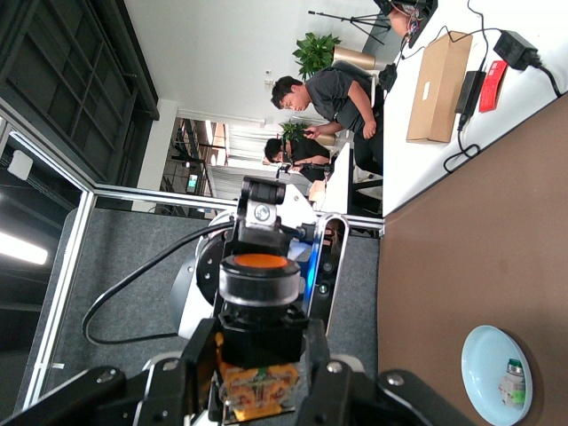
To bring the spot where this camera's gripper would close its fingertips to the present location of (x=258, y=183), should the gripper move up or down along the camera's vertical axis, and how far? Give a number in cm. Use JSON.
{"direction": "up", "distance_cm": 7.9}

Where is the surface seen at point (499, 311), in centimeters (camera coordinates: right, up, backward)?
(44.3, -20.1, -70.8)

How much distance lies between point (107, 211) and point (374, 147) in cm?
165.4

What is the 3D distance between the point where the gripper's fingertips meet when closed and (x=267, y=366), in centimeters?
2.4

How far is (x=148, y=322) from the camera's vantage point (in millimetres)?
1291

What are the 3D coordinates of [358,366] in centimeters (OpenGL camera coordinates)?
(2.7, -5.5, -12.5)

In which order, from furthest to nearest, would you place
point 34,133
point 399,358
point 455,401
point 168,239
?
point 168,239 > point 399,358 > point 34,133 > point 455,401

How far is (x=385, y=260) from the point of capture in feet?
4.404

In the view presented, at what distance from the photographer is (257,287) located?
5.41 inches

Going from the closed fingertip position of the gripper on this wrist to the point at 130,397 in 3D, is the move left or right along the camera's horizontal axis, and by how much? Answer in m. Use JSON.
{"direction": "left", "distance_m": 0.038}

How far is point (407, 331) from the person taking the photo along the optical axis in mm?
1088

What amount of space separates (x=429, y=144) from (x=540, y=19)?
419 mm

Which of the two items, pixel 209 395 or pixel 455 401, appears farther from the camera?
pixel 455 401

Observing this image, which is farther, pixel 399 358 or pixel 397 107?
pixel 397 107

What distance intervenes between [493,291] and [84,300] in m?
1.341

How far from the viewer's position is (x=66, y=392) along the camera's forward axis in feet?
0.333

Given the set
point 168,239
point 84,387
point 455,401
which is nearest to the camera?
point 84,387

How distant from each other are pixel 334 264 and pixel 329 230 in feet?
0.100

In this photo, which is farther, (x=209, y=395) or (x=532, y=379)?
(x=532, y=379)

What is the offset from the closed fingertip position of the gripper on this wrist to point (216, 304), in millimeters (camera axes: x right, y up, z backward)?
(-34, 2, -54)

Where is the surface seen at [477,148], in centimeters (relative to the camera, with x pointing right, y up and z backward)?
(47.6, 16.3, -84.6)

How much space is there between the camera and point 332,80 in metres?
2.352

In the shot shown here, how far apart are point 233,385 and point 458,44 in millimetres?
1060

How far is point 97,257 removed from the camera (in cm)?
133.7

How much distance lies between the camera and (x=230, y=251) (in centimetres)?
19.4

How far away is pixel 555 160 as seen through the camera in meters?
0.619

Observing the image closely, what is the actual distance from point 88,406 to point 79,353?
1409 millimetres
